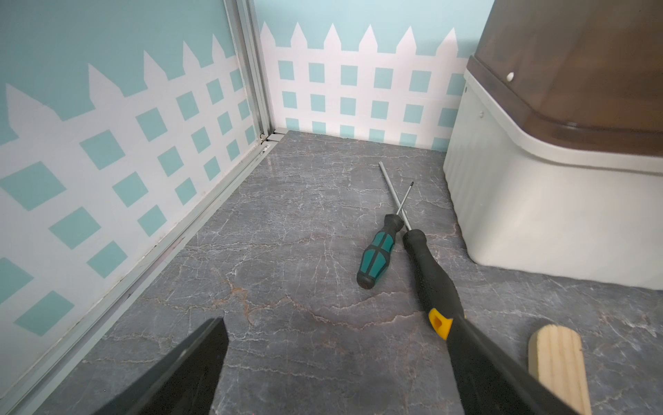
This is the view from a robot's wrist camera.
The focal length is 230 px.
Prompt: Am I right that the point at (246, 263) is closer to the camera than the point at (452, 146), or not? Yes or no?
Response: Yes.

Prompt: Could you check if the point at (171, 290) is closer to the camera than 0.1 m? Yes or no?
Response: No.

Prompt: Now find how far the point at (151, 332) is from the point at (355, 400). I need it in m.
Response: 0.173 m.

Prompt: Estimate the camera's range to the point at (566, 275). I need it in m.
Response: 0.206 m.

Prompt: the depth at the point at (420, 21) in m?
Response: 0.331 m.

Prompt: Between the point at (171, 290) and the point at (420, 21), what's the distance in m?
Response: 0.438 m.

